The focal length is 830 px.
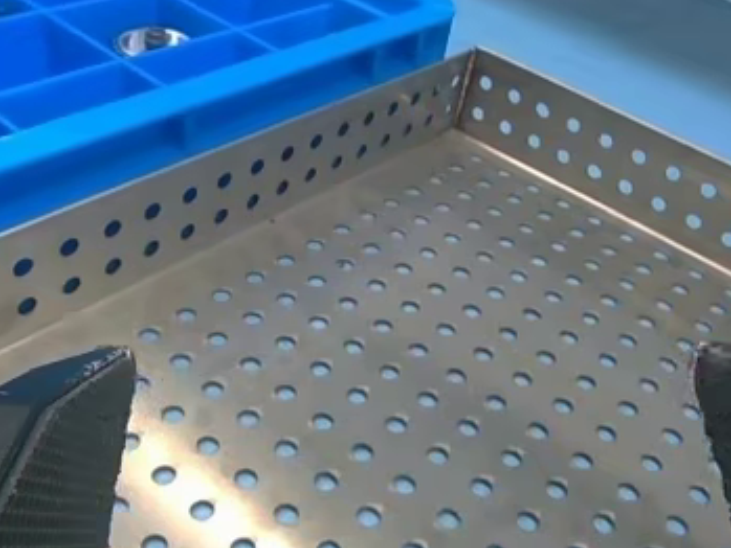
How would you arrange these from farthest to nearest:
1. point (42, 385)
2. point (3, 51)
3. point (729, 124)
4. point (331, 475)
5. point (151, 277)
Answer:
point (729, 124) > point (3, 51) > point (151, 277) > point (331, 475) > point (42, 385)

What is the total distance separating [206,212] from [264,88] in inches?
2.13

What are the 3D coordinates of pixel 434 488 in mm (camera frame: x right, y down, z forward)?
(20, 62, 240)

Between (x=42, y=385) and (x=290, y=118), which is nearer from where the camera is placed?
(x=42, y=385)

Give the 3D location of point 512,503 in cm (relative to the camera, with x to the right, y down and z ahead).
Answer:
(4.2, 6.7, 24.1)

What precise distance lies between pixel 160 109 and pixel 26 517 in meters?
0.226

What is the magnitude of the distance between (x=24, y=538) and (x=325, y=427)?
189 millimetres

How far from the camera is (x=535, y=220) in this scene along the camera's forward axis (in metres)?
0.366

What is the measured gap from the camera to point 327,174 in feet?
1.160

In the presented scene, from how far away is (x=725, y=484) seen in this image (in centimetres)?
9.8

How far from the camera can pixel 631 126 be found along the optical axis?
1.177 ft

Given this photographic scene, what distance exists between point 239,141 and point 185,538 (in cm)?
14.4

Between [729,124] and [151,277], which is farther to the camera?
[729,124]

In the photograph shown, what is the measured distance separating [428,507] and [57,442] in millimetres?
174

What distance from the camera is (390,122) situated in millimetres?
372

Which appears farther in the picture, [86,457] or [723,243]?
[723,243]

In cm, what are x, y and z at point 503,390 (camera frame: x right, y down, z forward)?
(4.6, 3.9, 27.8)

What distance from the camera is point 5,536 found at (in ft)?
0.210

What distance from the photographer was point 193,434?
241 mm

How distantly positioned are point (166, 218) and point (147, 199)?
14 millimetres

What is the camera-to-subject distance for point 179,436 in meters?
0.239

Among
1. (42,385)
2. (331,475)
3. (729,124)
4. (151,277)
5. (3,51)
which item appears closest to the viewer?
(42,385)

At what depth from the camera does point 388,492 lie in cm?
23.6
